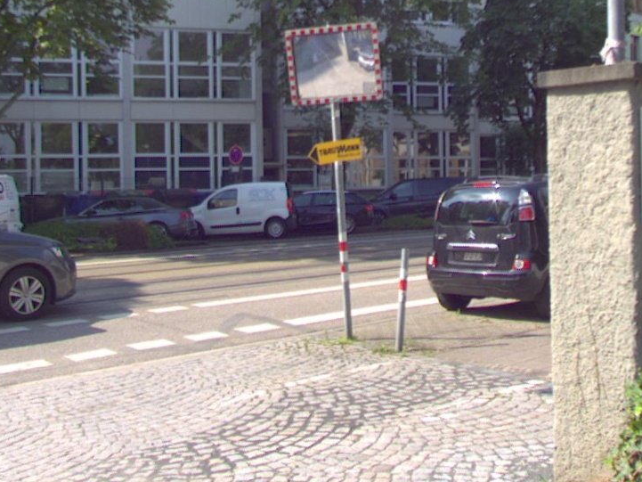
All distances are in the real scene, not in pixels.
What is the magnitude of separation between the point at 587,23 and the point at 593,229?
2894 cm

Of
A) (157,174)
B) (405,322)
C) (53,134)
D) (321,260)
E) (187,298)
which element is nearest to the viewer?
(405,322)

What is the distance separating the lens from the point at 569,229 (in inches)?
376

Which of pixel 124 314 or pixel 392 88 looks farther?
pixel 124 314

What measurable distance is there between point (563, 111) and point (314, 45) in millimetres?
12668

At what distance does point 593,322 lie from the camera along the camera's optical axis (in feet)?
31.3

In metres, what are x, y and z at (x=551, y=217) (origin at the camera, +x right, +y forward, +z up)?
(2.51, 9.70, 0.25)

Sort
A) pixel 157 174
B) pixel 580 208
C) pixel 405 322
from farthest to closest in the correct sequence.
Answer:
pixel 157 174
pixel 405 322
pixel 580 208

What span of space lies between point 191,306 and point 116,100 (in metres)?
25.4

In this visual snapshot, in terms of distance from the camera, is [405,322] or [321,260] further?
[321,260]

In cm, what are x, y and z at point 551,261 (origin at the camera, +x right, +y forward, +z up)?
(250, 971, -20)

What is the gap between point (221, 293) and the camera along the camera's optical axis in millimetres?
12010

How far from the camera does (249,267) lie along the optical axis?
15504 millimetres

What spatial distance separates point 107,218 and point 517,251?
14.7m

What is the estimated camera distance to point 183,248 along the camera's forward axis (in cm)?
2093

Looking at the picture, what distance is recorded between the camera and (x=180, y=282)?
43.9 ft

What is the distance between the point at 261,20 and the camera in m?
32.1

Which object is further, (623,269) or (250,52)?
(250,52)

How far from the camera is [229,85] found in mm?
36116

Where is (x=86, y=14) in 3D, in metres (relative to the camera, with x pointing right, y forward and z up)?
(-5.57, 20.81, 5.23)

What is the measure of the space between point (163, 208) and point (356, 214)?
679 cm

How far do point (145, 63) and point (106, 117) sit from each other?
2.98 metres

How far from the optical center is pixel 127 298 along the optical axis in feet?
38.4
